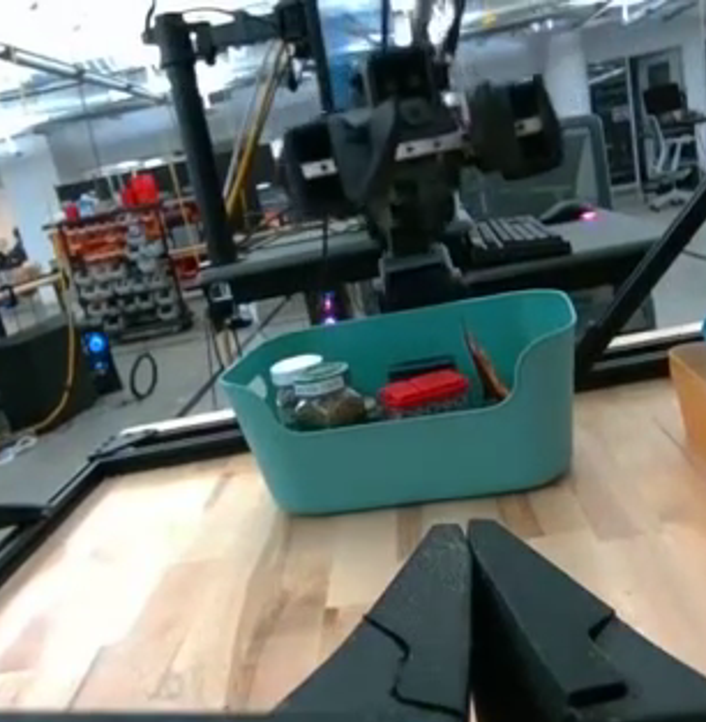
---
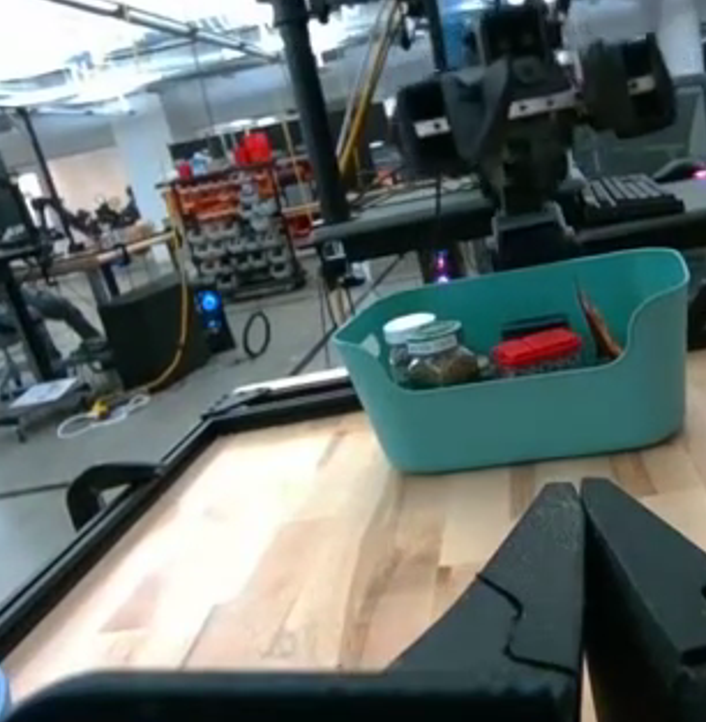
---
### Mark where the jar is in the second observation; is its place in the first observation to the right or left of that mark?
left

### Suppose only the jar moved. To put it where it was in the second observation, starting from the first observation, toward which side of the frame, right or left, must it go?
right

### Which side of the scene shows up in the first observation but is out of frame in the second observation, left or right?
right

